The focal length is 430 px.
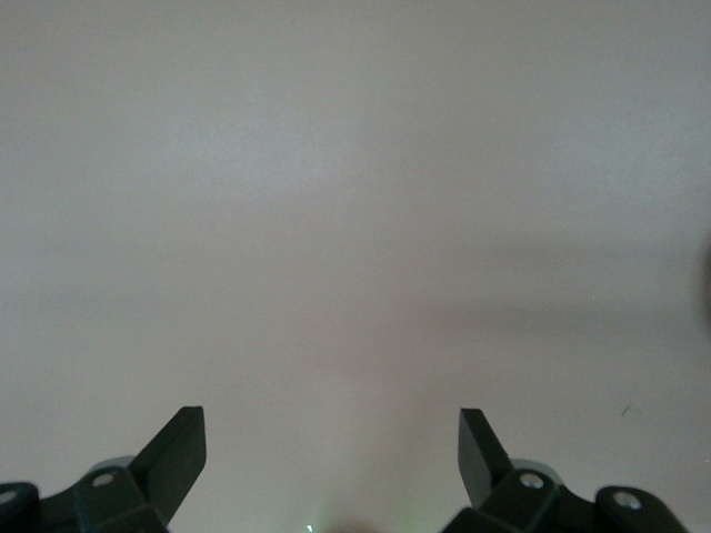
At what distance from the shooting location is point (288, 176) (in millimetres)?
596

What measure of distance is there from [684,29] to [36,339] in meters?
1.007

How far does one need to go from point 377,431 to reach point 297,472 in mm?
148

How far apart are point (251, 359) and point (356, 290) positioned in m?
0.193

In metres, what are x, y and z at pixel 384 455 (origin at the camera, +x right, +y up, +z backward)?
(0.040, -0.283, -0.659)

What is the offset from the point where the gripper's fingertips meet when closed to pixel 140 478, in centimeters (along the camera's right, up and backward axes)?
(-4.8, 0.7, 5.0)

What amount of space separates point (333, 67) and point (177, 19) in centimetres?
22.2

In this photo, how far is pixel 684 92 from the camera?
534mm

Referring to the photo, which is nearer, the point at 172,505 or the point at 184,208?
the point at 172,505

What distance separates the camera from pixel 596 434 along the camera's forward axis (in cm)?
62.2

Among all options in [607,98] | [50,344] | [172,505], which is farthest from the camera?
[50,344]

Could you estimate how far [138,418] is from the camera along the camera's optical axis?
0.687 meters

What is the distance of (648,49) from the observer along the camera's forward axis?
0.529 metres

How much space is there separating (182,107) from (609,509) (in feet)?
2.118

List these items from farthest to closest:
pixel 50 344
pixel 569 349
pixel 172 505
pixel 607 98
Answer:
pixel 50 344 → pixel 569 349 → pixel 607 98 → pixel 172 505

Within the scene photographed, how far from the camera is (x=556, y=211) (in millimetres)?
572

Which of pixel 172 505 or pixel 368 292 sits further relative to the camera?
pixel 368 292

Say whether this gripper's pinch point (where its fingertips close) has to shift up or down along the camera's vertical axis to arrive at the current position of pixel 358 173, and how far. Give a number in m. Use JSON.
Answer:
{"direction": "up", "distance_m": 0.193}

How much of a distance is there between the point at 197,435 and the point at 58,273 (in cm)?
65.4

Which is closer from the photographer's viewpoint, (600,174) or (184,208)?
(600,174)

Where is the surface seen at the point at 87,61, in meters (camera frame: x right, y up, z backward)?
(-0.378, 0.292, -0.594)

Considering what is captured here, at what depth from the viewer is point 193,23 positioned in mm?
572

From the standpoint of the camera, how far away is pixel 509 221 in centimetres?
57.9

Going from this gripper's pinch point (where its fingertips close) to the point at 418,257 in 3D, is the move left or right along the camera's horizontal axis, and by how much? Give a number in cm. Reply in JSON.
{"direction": "right", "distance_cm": 9.2}

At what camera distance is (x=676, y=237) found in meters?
0.565

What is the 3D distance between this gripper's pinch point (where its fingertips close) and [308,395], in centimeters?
50.8

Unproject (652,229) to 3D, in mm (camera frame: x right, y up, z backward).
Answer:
(389, 56, -566)
